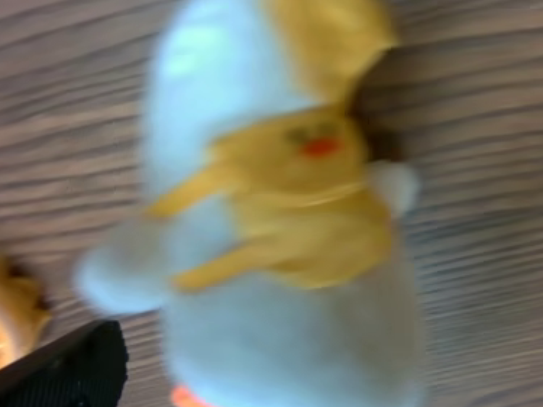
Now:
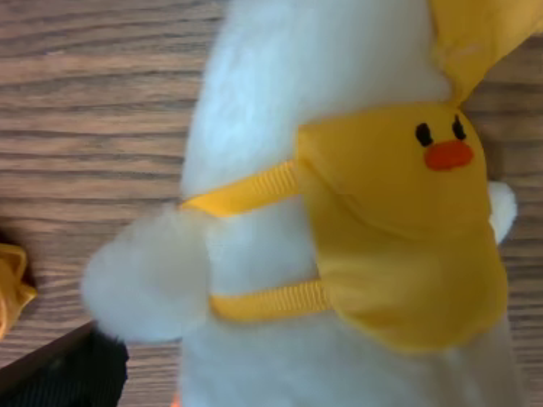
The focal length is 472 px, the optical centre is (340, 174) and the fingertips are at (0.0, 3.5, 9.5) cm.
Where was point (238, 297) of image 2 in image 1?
[189, 272]
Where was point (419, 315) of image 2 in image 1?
[318, 259]
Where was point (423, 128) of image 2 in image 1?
[300, 131]
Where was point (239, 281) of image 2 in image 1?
[188, 260]
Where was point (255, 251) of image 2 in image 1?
[196, 235]
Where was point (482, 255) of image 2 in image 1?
[360, 211]
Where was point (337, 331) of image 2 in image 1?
[261, 281]
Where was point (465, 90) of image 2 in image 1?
[331, 99]
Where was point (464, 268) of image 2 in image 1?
[346, 222]
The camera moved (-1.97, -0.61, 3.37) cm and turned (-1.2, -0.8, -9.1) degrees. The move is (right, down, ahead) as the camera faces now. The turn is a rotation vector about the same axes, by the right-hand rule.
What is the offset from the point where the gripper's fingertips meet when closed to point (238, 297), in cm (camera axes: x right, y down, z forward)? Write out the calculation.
Match in image 1: (189, 272)
Lens distortion: small
With the camera's turn undone = (189, 272) rotated by (1.2, 0.8, 9.1) degrees = (184, 237)
Disparity in y = 237 - 297 = -60 px
Pixels from centre = 237 - 174 = 63 px
Depth = (focal length * move down - pixels from centre * move ahead) / disparity = (472 * (-0.61) - 63 * 3.37) / (-60) = (-287.92 - 212.31) / (-60) = -500.23 / (-60) = 8.3 cm
Right of the camera = (x - centre x) * depth / focal length = (238 - 340) * 8.3 / 472 = -1.8 cm
Down from the camera = (y - centre y) * depth / focal length = (297 - 174) * 8.3 / 472 = 2.2 cm
From the fingertips = (right, down, depth) - fingertips = (-1.8, 2.2, 8.3) - (0.0, 3.5, 9.5) = (-1.8, -1.3, -1.2) cm
Is that point where the fingertips would close? maybe
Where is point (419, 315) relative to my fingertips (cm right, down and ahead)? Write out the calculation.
Match in image 1: (318, 259)
Lens distortion: small
With the camera's turn undone = (318, 259) rotated by (1.2, 0.8, 9.1) degrees = (312, 245)
Disparity in x = 312 - 419 = -107 px
Pixels from centre = 312 - 340 = -28 px
Depth = (focal length * move right - pixels from centre * move ahead) / disparity = (472 * (-1.97) - (-28) * 3.37) / (-107) = (-929.84 - (-94.36)) / (-107) = -835.48 / (-107) = 7.8 cm
Right of the camera = (x - centre x) * depth / focal length = (419 - 340) * 7.8 / 472 = 1.3 cm
Down from the camera = (y - centre y) * depth / focal length = (315 - 174) * 7.8 / 472 = 2.3 cm
From the fingertips = (right, down, depth) - fingertips = (1.3, 2.3, 7.8) - (0.0, 3.5, 9.5) = (1.3, -1.2, -1.7) cm
Is that point where the fingertips would close? maybe
